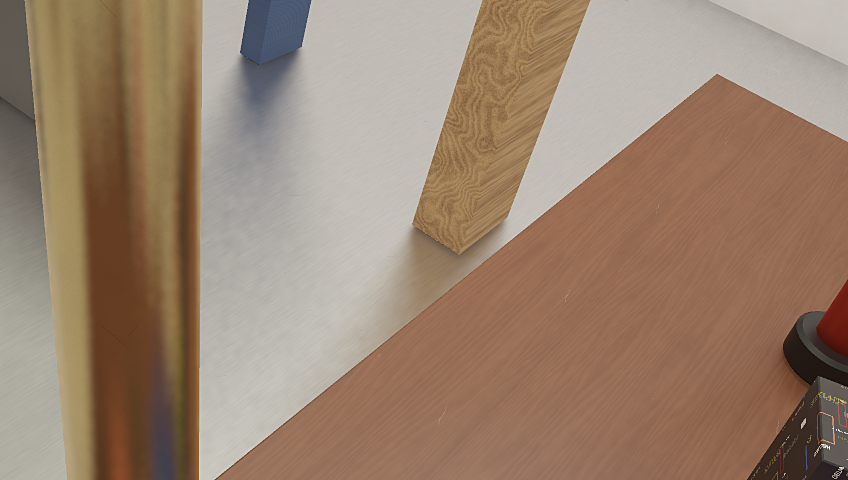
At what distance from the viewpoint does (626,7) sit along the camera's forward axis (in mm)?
3192

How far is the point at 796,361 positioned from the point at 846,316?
0.202 ft

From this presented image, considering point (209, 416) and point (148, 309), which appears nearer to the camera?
point (148, 309)

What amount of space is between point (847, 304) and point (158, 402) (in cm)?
70.2

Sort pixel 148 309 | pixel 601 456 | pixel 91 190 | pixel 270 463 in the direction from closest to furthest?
pixel 91 190
pixel 148 309
pixel 270 463
pixel 601 456

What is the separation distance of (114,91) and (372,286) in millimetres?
1594

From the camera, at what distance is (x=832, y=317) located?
933 mm

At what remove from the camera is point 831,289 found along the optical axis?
3.539ft

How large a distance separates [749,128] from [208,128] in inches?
46.81

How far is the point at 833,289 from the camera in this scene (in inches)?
42.50

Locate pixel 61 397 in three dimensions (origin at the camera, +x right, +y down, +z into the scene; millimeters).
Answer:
(-135, 59, 396)

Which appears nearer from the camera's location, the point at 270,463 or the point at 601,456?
the point at 270,463

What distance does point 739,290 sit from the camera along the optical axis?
1036mm

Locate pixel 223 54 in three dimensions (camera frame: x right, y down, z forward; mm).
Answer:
(-450, -416, 2392)

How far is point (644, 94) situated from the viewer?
109.12 inches

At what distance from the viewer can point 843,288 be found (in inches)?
36.46

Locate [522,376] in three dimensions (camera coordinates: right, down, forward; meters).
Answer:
(0.080, 0.110, 0.862)

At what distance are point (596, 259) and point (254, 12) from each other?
1514mm

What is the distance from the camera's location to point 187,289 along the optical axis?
0.37 m

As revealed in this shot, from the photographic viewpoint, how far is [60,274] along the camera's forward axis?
357mm

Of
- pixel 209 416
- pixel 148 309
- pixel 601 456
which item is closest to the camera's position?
pixel 148 309

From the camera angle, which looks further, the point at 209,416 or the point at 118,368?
the point at 209,416

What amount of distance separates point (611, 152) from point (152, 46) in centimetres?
224.8
